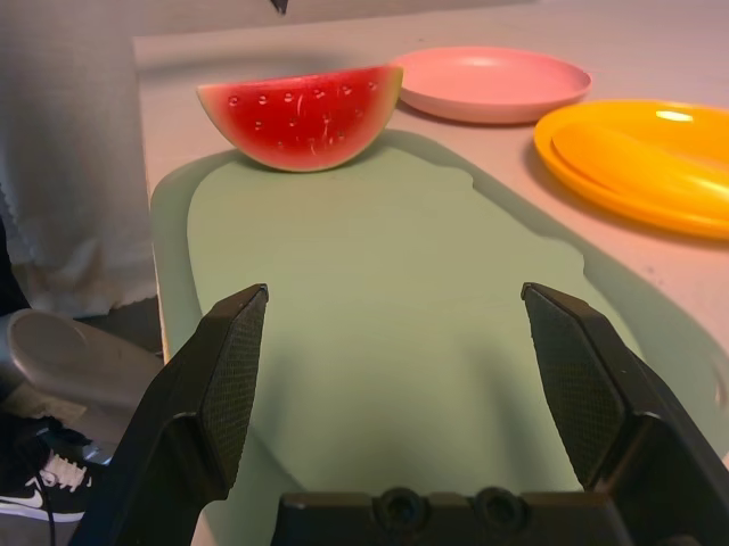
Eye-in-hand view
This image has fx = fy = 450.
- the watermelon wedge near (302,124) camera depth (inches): 11
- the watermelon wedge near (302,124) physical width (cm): 6
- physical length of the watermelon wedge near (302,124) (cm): 11
